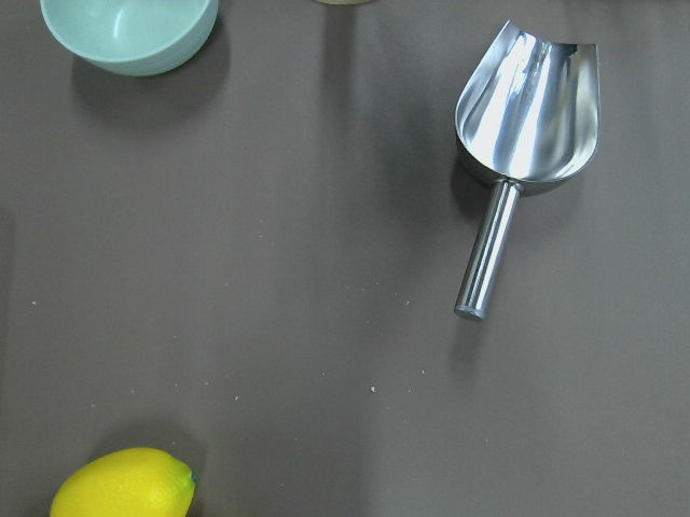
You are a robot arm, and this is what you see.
The camera sees point <639, 278> at a depth of 0.352 m.
From the lens, point <672, 59> is about 0.384 m away.
The range from the camera to point <177, 348> is 0.366 m.
